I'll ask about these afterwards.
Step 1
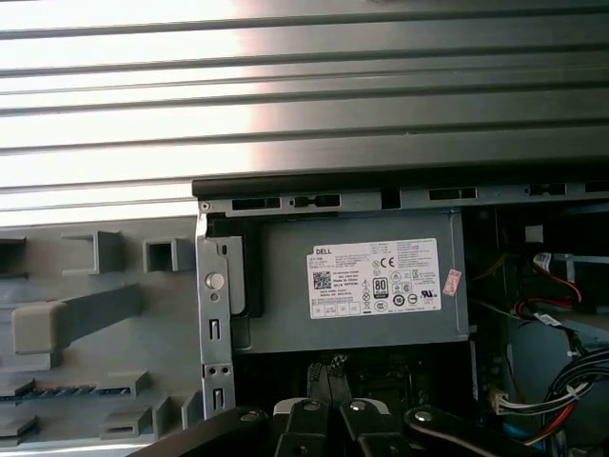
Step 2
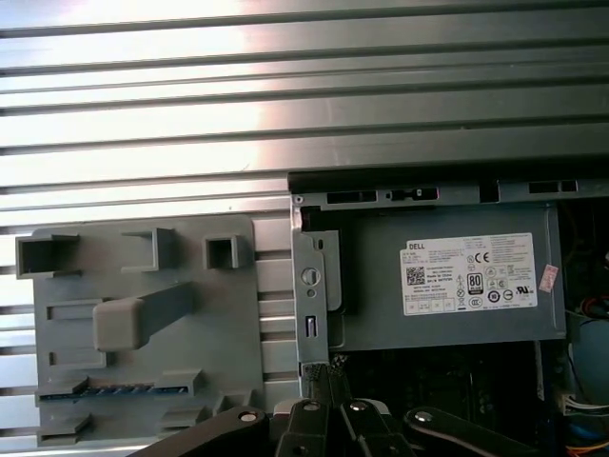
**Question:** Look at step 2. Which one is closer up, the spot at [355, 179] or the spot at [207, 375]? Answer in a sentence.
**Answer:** In the depth comparison of the spot at [355, 179] and the spot at [207, 375], the closer one is the spot at [355, 179].

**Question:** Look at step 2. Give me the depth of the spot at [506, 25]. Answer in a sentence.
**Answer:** Seen from the camera, the spot at [506, 25] lies at a depth of 0.380 m.

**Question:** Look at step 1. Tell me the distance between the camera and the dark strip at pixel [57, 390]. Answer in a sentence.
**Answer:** The dark strip at pixel [57, 390] sits 0.359 m from the camera.

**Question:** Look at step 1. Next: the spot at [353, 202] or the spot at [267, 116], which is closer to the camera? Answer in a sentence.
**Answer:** Depth-wise, of the spot at [353, 202] and the spot at [267, 116], the nearer is the spot at [353, 202].

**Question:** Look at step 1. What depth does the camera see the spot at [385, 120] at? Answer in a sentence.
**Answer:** The z-distance from the camera to the spot at [385, 120] is 0.384 m.

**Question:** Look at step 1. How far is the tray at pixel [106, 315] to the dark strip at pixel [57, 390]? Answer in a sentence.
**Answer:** The distance from the tray at pixel [106, 315] to the dark strip at pixel [57, 390] is 0.124 m.

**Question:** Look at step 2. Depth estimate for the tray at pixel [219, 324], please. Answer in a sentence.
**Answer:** The tray at pixel [219, 324] is at a depth of 0.365 m.

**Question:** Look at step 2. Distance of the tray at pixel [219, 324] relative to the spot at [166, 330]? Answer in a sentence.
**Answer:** The Euclidean distance from the spot at [166, 330] to the tray at pixel [219, 324] measures 0.052 m.

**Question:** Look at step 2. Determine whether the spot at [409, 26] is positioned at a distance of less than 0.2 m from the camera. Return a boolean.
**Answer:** False

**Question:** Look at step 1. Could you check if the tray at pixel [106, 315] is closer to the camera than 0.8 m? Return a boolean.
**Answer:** True

